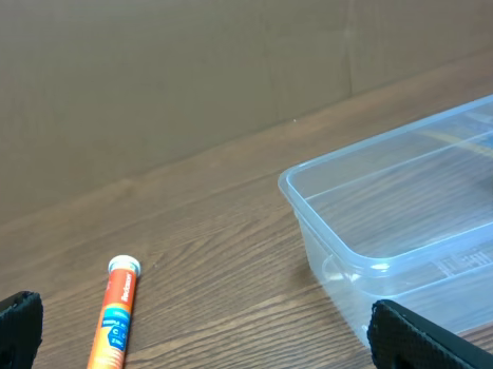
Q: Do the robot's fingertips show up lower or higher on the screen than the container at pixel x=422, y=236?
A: In the photo, the robot's fingertips appear lower than the container at pixel x=422, y=236.
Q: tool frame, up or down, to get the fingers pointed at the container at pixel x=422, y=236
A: Shift down.
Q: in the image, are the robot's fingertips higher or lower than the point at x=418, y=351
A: The robot's fingertips are higher in the image.
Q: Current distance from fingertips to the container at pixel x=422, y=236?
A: The container at pixel x=422, y=236 is 29.5 centimeters away.
